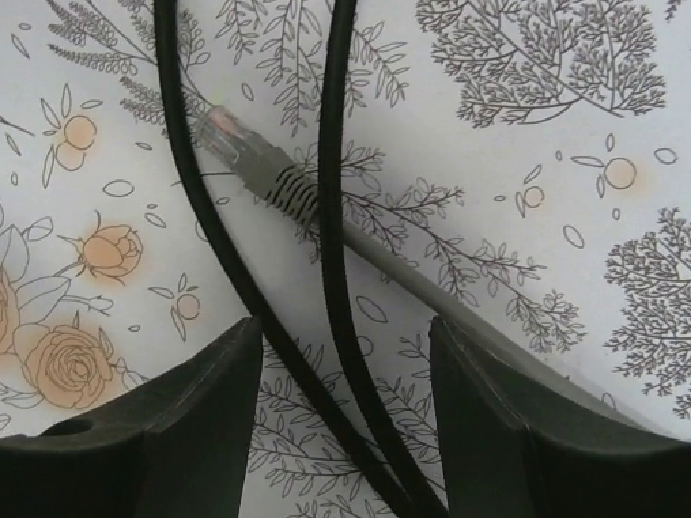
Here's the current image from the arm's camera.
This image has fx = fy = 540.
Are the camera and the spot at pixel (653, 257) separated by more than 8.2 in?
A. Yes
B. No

B. No

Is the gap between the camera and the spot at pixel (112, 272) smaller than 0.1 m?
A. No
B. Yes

A. No

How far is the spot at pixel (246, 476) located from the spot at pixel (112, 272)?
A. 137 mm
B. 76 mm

B. 76 mm

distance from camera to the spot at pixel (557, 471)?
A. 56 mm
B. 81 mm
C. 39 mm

A. 56 mm

